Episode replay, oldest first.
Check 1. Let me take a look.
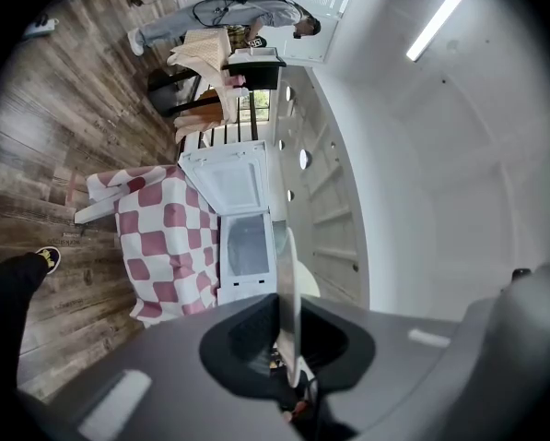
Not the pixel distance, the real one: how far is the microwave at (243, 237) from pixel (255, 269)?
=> 16.1 cm
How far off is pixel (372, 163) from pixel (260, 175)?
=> 205.5 cm
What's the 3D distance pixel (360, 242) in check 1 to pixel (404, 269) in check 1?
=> 94.0 cm
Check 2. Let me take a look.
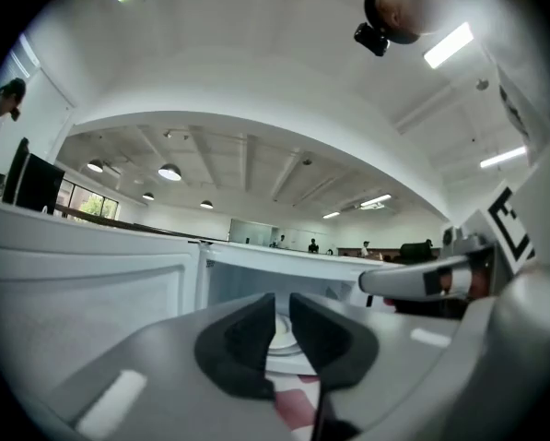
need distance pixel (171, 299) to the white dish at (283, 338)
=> 25.9 cm
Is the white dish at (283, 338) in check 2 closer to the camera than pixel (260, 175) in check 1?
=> Yep
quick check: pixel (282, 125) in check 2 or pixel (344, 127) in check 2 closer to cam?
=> Pixel (282, 125) in check 2
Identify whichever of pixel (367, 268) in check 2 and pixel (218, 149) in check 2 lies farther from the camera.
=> Pixel (218, 149) in check 2
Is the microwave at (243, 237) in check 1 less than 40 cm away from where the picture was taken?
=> Nope
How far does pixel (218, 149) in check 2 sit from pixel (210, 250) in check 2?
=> 400.7 cm
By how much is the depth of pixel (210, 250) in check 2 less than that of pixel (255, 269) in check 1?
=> 31.0 cm
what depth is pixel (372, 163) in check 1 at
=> 170.7 cm
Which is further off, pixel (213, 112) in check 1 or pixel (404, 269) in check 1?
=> Pixel (404, 269) in check 1
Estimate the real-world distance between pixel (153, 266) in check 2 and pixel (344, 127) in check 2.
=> 221.1 cm
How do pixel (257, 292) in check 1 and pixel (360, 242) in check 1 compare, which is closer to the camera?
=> Pixel (257, 292) in check 1
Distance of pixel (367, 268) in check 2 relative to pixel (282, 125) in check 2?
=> 155.0 cm
